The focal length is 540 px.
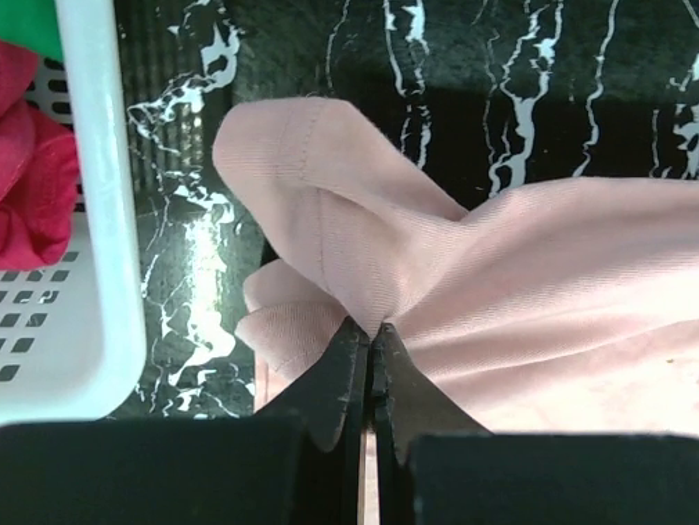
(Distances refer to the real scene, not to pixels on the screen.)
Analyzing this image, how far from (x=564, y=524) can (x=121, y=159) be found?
160 millimetres

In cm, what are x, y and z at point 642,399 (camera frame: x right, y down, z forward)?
(19.8, 9.2, 35.1)

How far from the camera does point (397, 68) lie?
0.838ft

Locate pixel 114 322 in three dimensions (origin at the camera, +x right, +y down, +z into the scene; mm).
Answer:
(-78, 20, 183)

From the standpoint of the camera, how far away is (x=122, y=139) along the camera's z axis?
16.0 centimetres

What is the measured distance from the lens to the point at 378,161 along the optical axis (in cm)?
13.2

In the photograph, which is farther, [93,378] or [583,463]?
[93,378]

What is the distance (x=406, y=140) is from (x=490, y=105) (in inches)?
1.79

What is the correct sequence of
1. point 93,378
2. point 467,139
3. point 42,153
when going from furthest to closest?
point 467,139, point 42,153, point 93,378

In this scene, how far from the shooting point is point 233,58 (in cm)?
24.9

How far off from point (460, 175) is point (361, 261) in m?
0.170

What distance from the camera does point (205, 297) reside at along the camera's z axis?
301mm

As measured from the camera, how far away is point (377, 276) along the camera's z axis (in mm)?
126

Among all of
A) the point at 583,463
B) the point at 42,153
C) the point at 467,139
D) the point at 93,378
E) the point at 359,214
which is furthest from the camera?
the point at 467,139

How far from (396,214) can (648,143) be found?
21.8 cm

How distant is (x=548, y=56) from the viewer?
0.257 m

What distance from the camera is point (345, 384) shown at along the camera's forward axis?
0.311 feet

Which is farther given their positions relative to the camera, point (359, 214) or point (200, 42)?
point (200, 42)

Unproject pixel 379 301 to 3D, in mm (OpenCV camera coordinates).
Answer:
(7, 9, 127)

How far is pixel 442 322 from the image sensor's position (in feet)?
0.529

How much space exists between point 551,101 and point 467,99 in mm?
44

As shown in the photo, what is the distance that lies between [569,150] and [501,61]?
6.1 cm
